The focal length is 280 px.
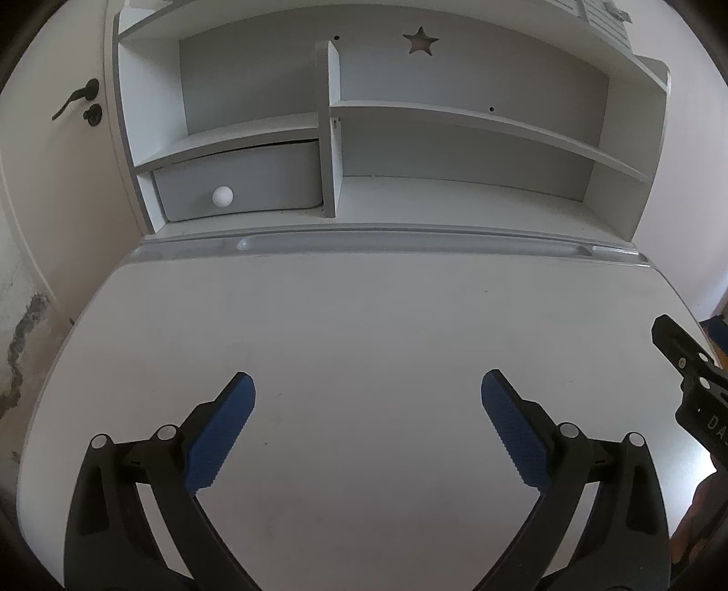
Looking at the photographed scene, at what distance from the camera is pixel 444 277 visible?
22.9 centimetres

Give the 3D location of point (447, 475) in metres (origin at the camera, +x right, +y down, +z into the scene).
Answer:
(0.043, 0.091, 0.118)

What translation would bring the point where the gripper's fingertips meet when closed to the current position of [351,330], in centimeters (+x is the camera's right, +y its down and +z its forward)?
(-0.8, -1.3, 5.8)

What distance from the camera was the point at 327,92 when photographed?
0.649 feet

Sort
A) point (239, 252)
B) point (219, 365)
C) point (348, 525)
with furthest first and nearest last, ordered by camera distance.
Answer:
point (239, 252), point (219, 365), point (348, 525)

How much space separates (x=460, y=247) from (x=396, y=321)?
0.388ft

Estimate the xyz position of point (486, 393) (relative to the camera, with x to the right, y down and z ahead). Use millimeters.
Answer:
(48, 37, 98)

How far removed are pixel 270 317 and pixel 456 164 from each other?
0.347 metres

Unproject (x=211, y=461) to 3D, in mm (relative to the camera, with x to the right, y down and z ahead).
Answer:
(-45, 49, 64)

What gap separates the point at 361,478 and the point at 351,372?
0.065m

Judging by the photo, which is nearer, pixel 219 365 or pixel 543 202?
pixel 219 365

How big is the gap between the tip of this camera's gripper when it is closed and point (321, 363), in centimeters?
4.8

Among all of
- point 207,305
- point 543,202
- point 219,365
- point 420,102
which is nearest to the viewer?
point 219,365

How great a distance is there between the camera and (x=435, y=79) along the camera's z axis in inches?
11.28

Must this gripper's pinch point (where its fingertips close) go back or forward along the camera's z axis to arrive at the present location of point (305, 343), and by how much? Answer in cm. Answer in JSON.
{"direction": "forward", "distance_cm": 5.0}

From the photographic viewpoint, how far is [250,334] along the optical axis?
18.7 cm

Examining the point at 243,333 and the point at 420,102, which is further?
the point at 420,102

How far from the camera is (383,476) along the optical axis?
0.120 meters

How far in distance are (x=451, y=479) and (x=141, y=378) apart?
21.7cm

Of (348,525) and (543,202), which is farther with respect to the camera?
(543,202)

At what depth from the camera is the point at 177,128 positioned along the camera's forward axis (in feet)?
0.996

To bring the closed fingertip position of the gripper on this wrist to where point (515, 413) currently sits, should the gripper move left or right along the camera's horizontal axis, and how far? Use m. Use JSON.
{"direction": "right", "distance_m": 0.049}

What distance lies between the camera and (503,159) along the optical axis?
0.361 m

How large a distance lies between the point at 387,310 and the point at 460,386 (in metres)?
0.076

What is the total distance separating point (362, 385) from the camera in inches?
6.24

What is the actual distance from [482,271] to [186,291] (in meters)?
0.272

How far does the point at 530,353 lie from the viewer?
170 millimetres
